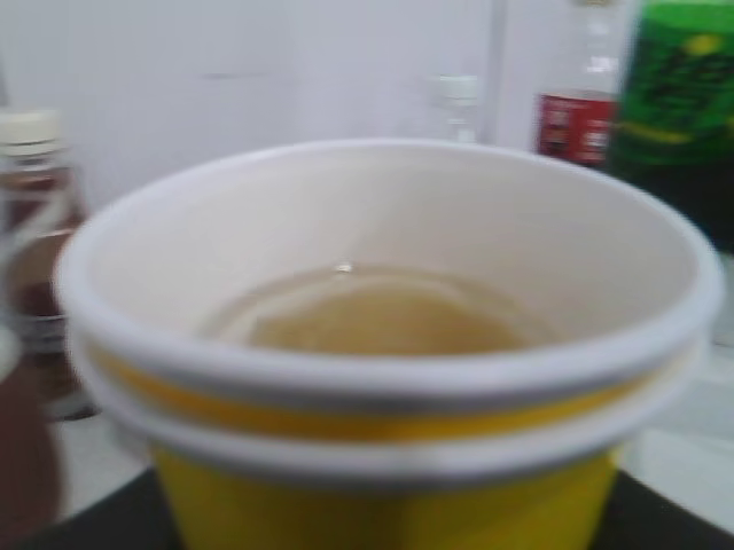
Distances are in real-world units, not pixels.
Point column 278, row 78 from point column 502, row 92, distance? A rough figure will do. Don't use digits.

Twenty-two centimetres

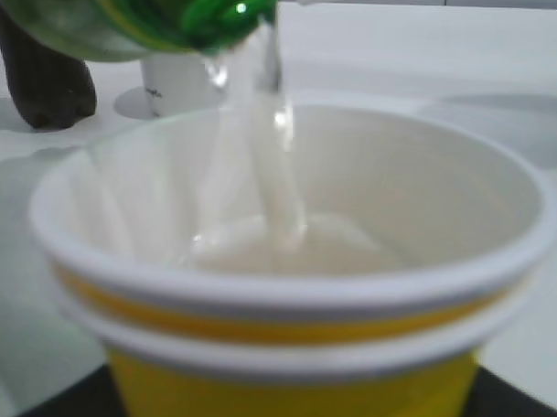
Point column 66, row 140 from point column 306, row 16, distance? A rough figure will do. Don't use digits.

Thirty-eight centimetres

